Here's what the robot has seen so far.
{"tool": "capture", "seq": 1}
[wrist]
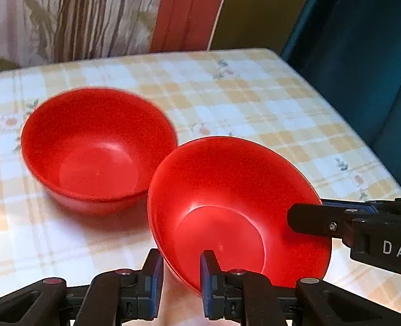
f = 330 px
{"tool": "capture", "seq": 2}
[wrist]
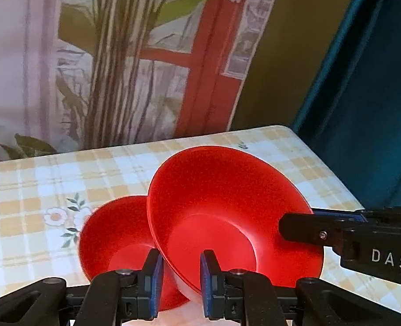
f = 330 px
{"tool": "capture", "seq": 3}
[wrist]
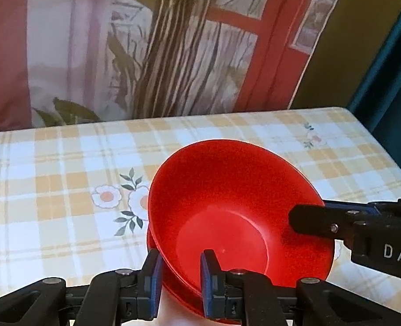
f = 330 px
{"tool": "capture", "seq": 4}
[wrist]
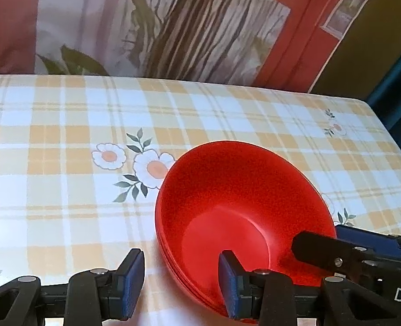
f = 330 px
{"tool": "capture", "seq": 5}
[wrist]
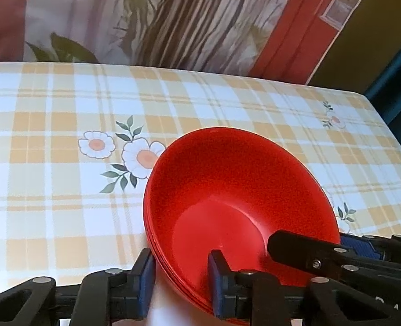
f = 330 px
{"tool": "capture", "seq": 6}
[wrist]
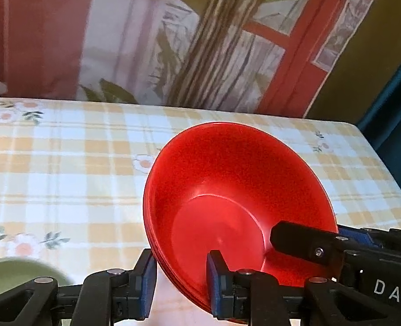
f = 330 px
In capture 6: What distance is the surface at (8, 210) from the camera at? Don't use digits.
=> Twenty-five centimetres
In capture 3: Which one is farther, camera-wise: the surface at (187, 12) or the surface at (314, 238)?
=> The surface at (187, 12)
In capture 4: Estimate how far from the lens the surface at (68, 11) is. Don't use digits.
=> Thirty-one centimetres
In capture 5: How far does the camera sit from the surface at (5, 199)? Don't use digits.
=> Eighteen centimetres
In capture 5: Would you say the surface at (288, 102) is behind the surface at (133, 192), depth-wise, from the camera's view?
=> Yes
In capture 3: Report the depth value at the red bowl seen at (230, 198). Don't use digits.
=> Twenty-three centimetres
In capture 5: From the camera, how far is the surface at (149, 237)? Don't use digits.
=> Fourteen centimetres
